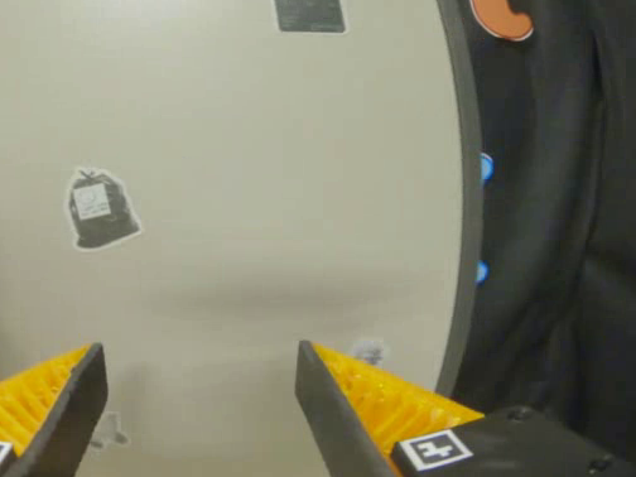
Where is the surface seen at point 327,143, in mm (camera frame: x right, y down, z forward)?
(6, -57, 214)

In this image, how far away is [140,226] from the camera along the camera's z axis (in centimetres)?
19.1

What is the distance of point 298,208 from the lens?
21.5 centimetres

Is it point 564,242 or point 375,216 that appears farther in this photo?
point 564,242

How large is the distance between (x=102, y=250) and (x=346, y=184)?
133 millimetres

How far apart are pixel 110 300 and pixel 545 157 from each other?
2.766ft

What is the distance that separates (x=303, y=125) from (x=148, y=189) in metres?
0.089

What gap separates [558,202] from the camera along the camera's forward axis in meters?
0.777

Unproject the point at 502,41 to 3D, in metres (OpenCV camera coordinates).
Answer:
(0.407, -0.426, 0.695)

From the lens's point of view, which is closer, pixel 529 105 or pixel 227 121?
pixel 227 121

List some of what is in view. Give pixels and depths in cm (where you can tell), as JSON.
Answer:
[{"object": "clapperboard sticker", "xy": [308, 4]}, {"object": "shoe cabinet door", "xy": [203, 245], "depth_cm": 20.3}, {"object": "bag sticker", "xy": [101, 207], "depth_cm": 18.3}]

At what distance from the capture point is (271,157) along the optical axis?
206mm

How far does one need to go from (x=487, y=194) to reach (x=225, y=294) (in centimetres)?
70.6

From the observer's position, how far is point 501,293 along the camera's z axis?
33.09 inches

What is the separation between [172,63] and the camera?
18.0 centimetres

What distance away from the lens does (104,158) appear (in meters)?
0.179

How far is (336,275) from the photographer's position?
0.229 meters
